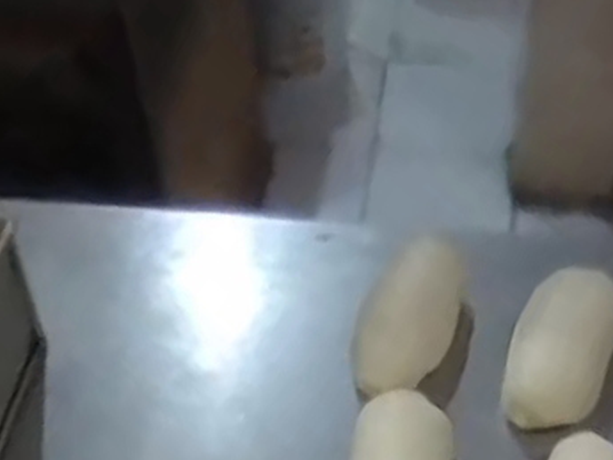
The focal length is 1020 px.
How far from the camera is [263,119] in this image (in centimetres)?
226.0

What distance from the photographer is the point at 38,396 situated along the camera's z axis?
30.20 inches

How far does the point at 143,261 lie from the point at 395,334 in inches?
9.38

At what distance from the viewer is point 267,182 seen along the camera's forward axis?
229.7 cm

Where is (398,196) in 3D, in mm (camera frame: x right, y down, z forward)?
(182, -66, 1999)

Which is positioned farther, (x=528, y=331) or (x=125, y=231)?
(x=125, y=231)

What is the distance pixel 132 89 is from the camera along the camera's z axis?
4.392 ft

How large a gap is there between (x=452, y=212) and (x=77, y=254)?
4.143 feet

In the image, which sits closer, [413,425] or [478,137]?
[413,425]

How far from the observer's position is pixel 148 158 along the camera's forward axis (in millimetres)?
1392

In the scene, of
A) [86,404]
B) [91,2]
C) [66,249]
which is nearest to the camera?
[86,404]

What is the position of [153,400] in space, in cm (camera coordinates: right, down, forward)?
(-11.1, 12.4, 75.9)

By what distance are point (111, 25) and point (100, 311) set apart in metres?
0.57

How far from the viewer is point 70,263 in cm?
84.2

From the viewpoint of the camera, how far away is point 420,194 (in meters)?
2.01

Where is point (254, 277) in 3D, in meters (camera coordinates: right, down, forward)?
(-0.041, 0.039, 0.832)

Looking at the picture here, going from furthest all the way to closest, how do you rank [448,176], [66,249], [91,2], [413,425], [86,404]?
[448,176]
[91,2]
[66,249]
[86,404]
[413,425]

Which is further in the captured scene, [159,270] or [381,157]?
[381,157]

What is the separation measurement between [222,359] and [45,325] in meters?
0.14

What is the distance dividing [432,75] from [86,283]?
4.379 ft

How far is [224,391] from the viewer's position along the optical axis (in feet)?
2.48

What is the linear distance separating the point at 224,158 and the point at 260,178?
13.1 centimetres

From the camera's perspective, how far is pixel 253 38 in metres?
2.16
